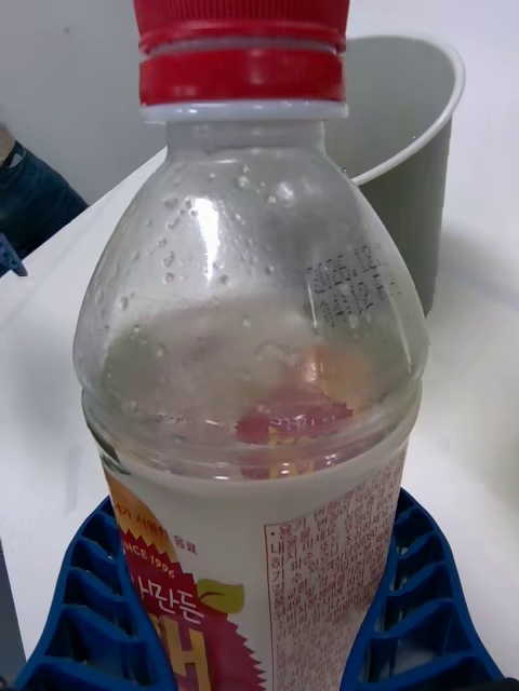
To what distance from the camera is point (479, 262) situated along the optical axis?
0.459m

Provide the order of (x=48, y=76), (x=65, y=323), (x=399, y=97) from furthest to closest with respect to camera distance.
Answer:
(x=48, y=76)
(x=65, y=323)
(x=399, y=97)

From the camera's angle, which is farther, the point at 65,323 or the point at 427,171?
the point at 65,323

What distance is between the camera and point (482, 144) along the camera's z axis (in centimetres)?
54.7

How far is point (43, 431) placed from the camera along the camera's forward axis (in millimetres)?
545

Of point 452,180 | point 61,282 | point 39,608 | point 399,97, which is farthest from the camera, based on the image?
point 61,282

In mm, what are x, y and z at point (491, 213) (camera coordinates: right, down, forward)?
(273, -157, 486)

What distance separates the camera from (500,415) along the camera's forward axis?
0.370 m

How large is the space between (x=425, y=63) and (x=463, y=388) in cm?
27.4

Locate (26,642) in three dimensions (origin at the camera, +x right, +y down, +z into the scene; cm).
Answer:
(-21.6, 27.9, 39.8)

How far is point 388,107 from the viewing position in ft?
1.232

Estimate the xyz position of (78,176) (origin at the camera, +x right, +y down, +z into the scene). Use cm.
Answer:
(-38.9, -38.1, 92.9)

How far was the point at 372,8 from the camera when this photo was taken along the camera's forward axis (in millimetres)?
861

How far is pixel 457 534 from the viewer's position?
0.332 m

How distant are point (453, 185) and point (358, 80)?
0.226 m

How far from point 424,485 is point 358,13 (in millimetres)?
961

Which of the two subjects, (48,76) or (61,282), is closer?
(61,282)

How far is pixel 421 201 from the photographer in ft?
0.972

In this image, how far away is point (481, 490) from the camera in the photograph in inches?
13.51

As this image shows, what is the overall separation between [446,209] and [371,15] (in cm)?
59.8

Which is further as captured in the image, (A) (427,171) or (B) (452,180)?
(B) (452,180)

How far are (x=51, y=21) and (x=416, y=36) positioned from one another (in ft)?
2.452

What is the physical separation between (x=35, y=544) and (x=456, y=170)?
2.204 ft
